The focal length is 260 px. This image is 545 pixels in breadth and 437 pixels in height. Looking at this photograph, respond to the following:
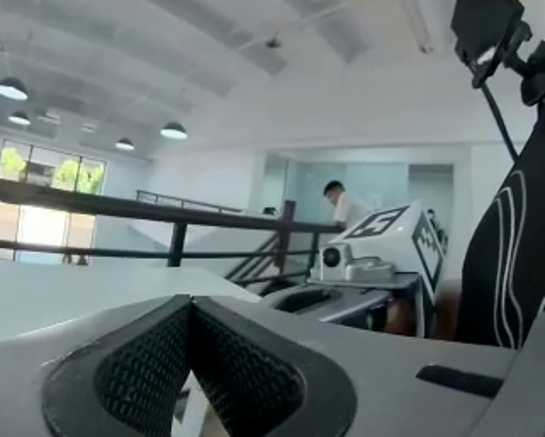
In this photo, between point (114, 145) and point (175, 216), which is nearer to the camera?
point (175, 216)

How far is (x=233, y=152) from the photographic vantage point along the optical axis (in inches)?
219.57

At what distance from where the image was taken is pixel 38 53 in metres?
3.05

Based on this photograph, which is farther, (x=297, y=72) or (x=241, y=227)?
(x=297, y=72)

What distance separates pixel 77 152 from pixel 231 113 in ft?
14.23

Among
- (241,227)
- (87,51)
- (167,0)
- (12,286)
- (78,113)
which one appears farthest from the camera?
(78,113)

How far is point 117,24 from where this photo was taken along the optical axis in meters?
3.03

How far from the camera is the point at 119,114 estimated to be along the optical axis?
5.84m

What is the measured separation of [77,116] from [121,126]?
130.4 cm

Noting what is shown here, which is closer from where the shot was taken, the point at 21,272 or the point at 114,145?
the point at 21,272

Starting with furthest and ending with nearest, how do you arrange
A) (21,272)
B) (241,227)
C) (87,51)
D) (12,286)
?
1. (87,51)
2. (241,227)
3. (21,272)
4. (12,286)

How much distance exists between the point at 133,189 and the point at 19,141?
3536 mm

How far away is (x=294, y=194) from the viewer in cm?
664.0

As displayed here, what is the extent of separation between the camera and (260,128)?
506.6 centimetres

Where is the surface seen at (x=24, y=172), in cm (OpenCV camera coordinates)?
(-631.9, -97.4, 454.4)

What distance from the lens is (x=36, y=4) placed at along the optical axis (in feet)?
6.61

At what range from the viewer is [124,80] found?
4624 mm

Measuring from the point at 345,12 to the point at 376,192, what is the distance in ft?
11.89

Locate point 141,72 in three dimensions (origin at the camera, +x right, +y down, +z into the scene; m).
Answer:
(-2.664, -3.152, 4.426)

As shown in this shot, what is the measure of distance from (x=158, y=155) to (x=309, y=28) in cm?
544.1

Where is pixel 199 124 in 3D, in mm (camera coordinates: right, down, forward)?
(-1783, -2388, 6094)

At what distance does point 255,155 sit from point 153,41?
307.5 cm

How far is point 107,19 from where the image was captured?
2.85 meters
